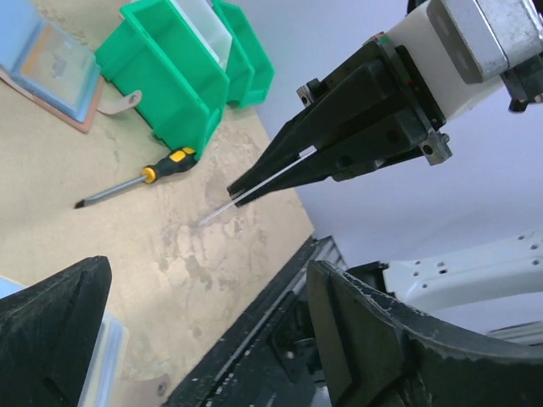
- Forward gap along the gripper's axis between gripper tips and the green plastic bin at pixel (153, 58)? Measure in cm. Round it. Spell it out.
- Thirty-one centimetres
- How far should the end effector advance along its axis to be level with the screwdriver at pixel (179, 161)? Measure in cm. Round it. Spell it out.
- Twenty-five centimetres
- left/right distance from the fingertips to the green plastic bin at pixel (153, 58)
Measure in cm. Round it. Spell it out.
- Seven centimetres to the left
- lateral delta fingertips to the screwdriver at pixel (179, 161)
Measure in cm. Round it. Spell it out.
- Five centimetres to the left
